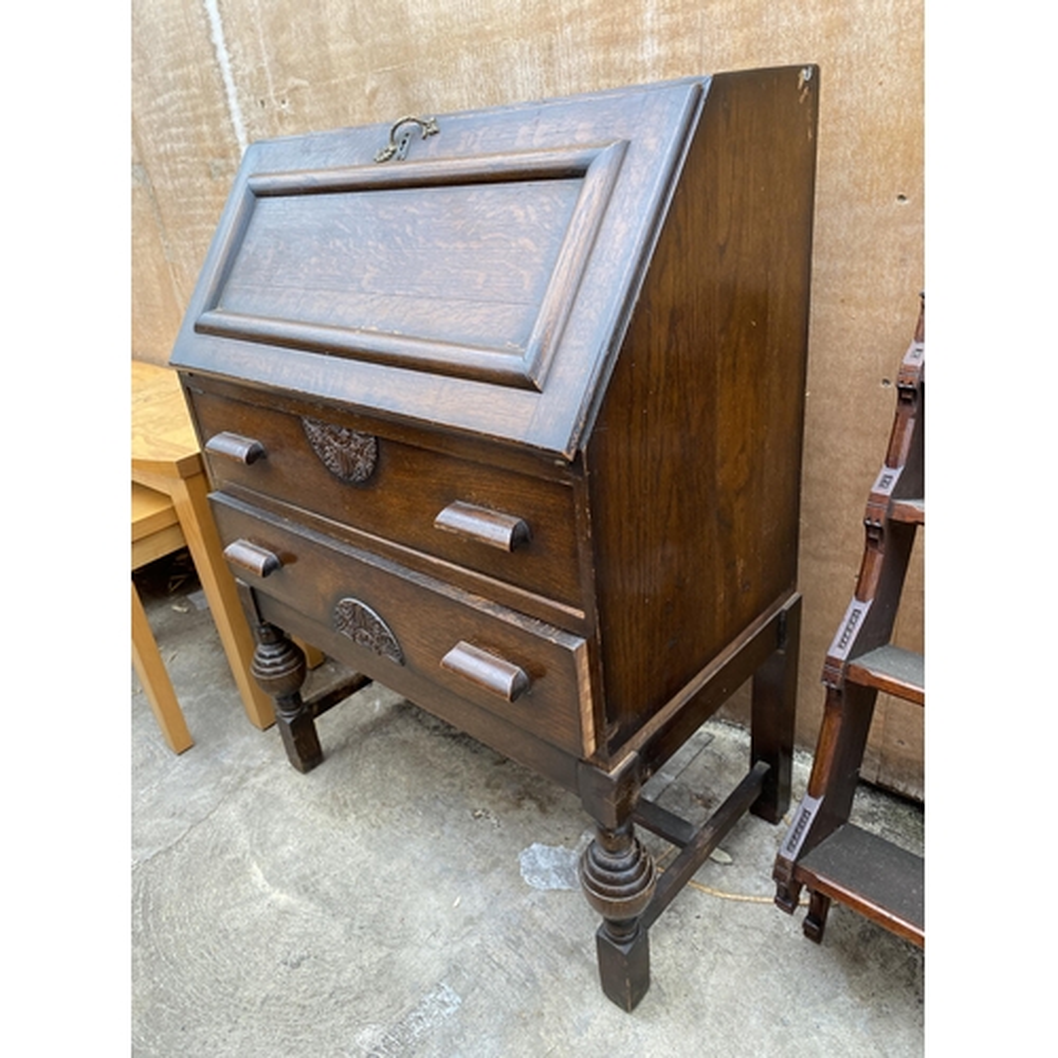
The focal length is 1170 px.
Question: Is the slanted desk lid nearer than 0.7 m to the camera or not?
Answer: no

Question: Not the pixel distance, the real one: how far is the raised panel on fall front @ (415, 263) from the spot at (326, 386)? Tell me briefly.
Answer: Looks like 0.18 m.

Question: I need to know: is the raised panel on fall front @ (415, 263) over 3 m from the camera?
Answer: no

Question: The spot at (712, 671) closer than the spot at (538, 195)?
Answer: no

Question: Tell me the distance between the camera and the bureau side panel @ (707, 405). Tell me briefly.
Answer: I'd estimate 1.33 m.

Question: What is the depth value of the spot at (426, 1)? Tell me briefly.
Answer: Roughly 1.81 m.

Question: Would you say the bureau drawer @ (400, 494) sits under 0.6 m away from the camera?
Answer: no

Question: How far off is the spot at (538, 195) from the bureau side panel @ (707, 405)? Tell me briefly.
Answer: Just about 0.30 m.

